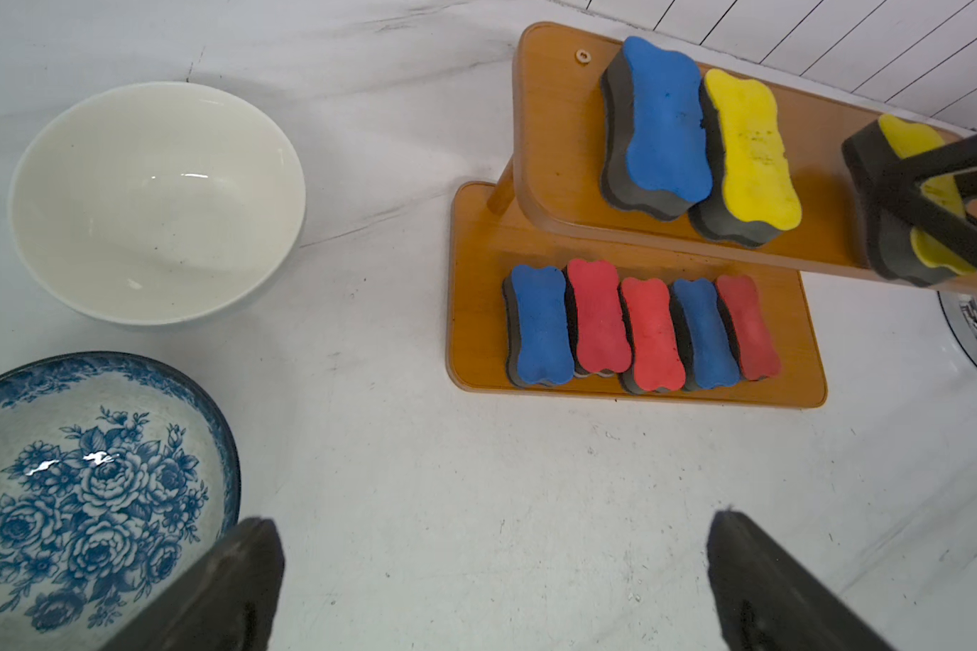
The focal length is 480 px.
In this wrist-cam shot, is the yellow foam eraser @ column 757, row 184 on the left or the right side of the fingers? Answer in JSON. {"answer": "right"}
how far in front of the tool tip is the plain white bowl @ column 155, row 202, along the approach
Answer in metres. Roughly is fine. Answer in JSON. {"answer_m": 0.19}
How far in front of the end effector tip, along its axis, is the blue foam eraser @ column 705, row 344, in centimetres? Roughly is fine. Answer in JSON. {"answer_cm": 19}
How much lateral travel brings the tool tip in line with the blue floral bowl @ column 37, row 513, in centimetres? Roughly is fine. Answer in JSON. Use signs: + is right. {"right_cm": -19}
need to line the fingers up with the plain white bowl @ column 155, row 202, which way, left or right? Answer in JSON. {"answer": "left"}
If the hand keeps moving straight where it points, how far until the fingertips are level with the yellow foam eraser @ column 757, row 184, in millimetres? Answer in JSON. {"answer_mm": 118}
